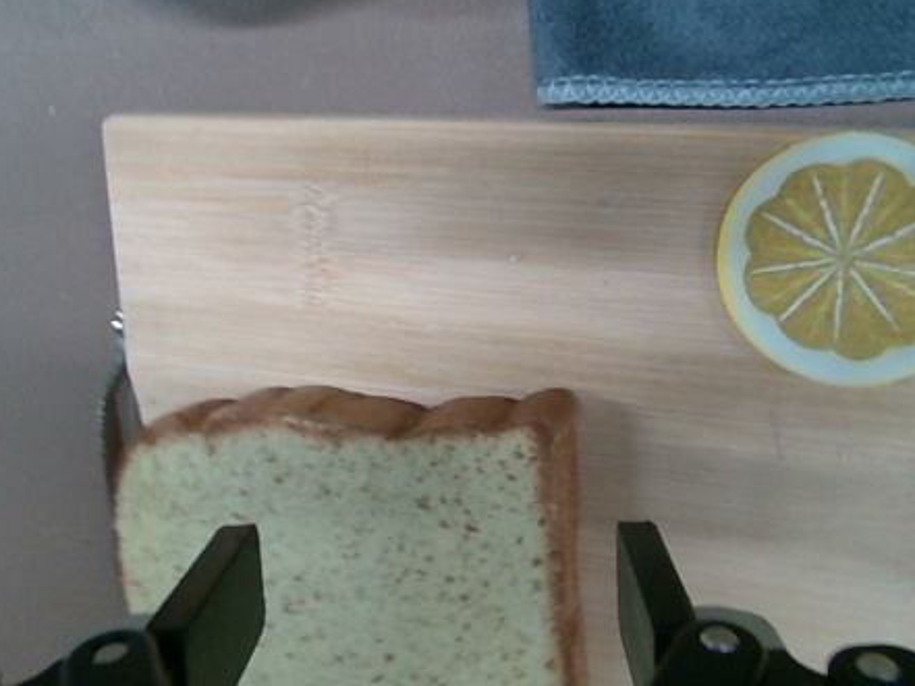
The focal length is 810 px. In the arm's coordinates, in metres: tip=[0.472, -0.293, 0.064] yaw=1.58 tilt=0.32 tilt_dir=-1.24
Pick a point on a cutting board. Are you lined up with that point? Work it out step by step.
Cutting board: pixel (416, 260)
Going straight down, the gripper lands at: (496, 460)
Error right in the picture ≈ -0.027 m
Error up in the picture ≈ 0.046 m
Picture right, in the arm's axes = (cos(yaw), sin(yaw)) = (cos(1.58), sin(1.58)) = (-0.009, 1.000)
Picture up, in the arm's axes = (-sin(yaw), cos(yaw)) = (-1.000, -0.009)
Move = error right * picture right + error up * picture up = -0.027 * (-0.009, 1.000) + 0.046 * (-1.000, -0.009) = (-0.046, -0.027) m
Goal = tip + move = (0.472, -0.293) + (-0.046, -0.027) = (0.426, -0.320) m
Length of the move = sqrt((-0.046)^2 + (-0.027)^2) = 0.053 m
Lined up (within 0.02 m)? 0.053 >= 0.02, so no
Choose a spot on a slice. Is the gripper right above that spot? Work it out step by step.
Slice: pixel (857, 260)
Going straight down, the gripper lands at: (496, 460)
Error right in the picture ≈ 0.081 m
Error up in the picture ≈ 0.053 m
Picture right, in the arm's axes = (cos(yaw), sin(yaw)) = (cos(1.58), sin(1.58)) = (-0.009, 1.000)
Picture up, in the arm's axes = (-sin(yaw), cos(yaw)) = (-1.000, -0.009)
Move = error right * picture right + error up * picture up = 0.081 * (-0.009, 1.000) + 0.053 * (-1.000, -0.009) = (-0.054, 0.081) m
Goal = tip + move = (0.472, -0.293) + (-0.054, 0.081) = (0.418, -0.212) m
Length of the move = sqrt((-0.054)^2 + 0.081^2) = 0.097 m
Lined up (within 0.02 m)? 0.097 >= 0.02, so no
